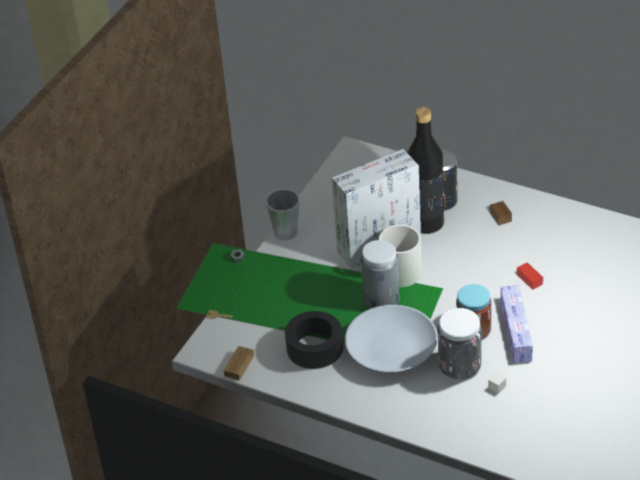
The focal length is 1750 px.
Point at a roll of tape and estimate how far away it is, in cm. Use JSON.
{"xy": [314, 352], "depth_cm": 340.8}
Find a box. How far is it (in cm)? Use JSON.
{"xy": [374, 202], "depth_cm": 355.5}
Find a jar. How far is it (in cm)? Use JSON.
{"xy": [459, 343], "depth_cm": 332.3}
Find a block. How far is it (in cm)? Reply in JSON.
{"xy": [500, 213], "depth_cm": 370.2}
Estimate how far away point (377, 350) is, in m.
3.460
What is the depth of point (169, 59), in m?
3.782
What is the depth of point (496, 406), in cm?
333.9
